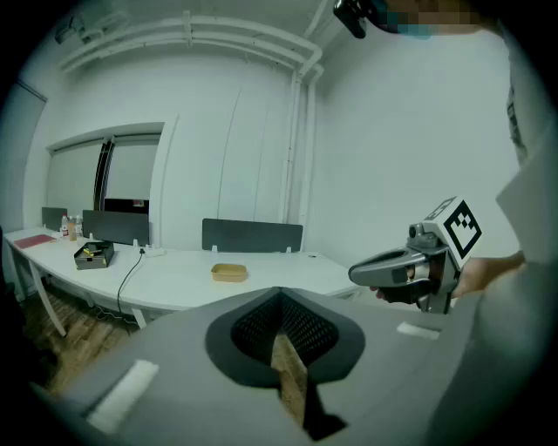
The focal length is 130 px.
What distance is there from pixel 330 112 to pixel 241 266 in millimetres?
1741

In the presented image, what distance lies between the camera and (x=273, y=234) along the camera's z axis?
1.049 m

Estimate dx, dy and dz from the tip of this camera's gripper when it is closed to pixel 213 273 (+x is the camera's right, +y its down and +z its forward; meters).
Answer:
(-0.312, 0.190, 0.444)

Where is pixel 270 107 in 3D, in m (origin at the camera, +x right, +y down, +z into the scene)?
(-0.077, -1.133, 1.058)

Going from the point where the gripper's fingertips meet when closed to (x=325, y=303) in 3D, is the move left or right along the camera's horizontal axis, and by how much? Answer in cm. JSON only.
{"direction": "right", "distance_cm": 2.2}

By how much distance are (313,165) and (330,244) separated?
0.774 meters

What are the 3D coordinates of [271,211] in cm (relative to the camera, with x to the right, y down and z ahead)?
(-6.2, -9.6, 116.8)

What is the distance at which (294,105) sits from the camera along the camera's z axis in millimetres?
1082

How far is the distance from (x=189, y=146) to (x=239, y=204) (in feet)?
2.100

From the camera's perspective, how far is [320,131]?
1.226 m

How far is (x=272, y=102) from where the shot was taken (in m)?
1.056

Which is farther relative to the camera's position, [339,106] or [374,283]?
[339,106]

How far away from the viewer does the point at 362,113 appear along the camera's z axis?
0.836m

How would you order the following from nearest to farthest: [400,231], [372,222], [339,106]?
[400,231]
[372,222]
[339,106]

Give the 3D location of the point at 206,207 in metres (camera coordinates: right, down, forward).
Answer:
(-0.574, -0.113, 0.966)

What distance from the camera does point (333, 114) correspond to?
1.131 metres

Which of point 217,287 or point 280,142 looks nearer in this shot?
point 217,287

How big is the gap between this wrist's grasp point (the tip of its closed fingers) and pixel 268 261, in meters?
0.814

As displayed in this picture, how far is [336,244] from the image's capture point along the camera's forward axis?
1046 millimetres

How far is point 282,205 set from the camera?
3.573ft

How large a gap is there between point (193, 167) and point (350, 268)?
117.5 cm

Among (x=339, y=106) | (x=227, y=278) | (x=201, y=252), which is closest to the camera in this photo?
(x=227, y=278)

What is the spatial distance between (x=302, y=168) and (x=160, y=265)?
1.355 m

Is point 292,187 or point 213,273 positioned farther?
point 292,187

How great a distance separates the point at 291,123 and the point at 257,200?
82.9cm

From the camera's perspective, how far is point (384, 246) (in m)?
0.694

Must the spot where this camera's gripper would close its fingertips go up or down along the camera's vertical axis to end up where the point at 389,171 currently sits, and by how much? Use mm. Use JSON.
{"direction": "up", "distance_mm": 391}
